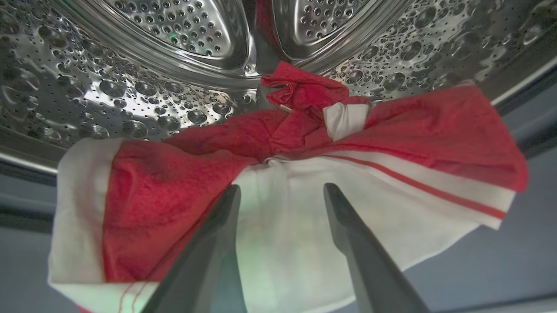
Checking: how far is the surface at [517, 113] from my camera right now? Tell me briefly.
Relative to the camera, the surface at [517, 113] sits at a depth of 19.8cm.
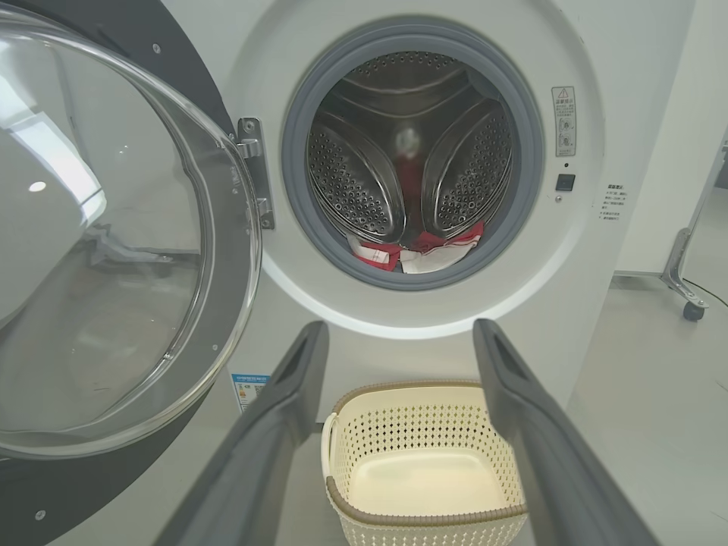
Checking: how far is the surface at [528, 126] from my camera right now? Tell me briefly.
Relative to the camera, the surface at [528, 126] sits at a depth of 36.3cm.
